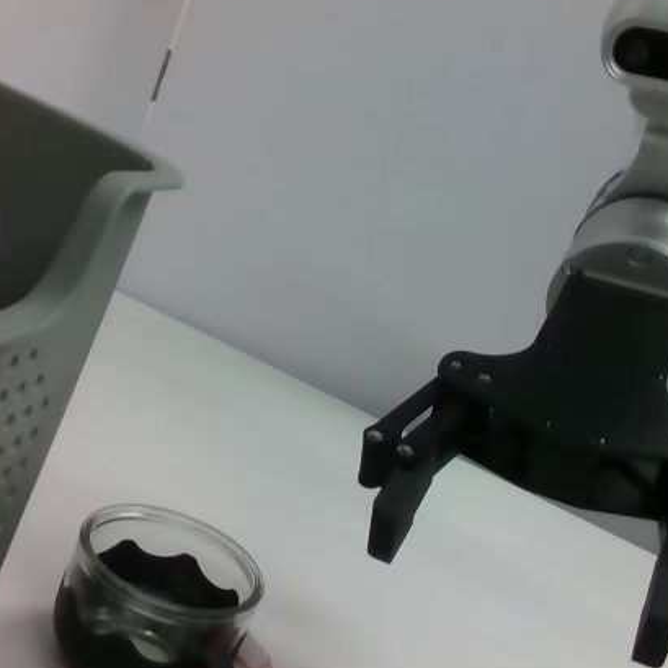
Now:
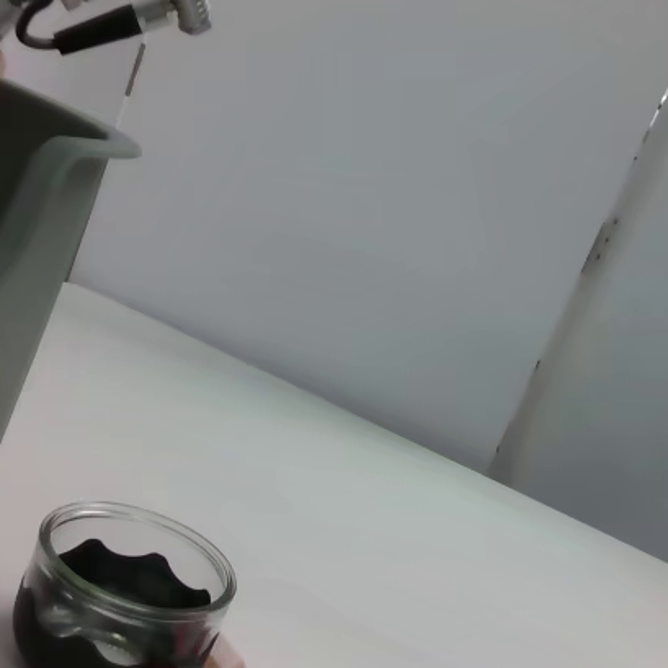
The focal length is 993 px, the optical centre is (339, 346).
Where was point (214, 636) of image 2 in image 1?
[243, 634]
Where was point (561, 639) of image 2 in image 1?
[572, 640]
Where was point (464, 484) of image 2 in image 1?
[479, 486]
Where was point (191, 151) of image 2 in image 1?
[215, 156]
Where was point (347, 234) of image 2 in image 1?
[366, 239]
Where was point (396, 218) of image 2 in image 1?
[415, 224]
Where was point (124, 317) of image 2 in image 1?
[148, 318]
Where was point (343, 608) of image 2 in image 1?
[363, 608]
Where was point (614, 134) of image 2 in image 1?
[631, 145]
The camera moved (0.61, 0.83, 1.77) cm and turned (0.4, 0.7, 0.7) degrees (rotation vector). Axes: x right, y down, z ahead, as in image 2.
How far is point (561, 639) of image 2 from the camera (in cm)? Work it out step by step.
Match in image 1: (572, 640)
Lens distortion: small
With the camera's turn undone = (572, 640) rotated by (-0.4, -0.7, -0.7) degrees = (563, 644)
Parallax in y = 644 − 639 = 5 px, too small to triangulate
Depth by eye ≈ 56.6 cm
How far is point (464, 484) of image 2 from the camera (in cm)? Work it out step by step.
Match in image 1: (479, 486)
Lens distortion: small
With the camera's turn undone = (479, 486) rotated by (-0.4, -0.7, -0.7) degrees = (469, 491)
Parallax in y = 491 − 484 = 7 px, too small to triangulate
Depth by eye ≈ 75.8 cm
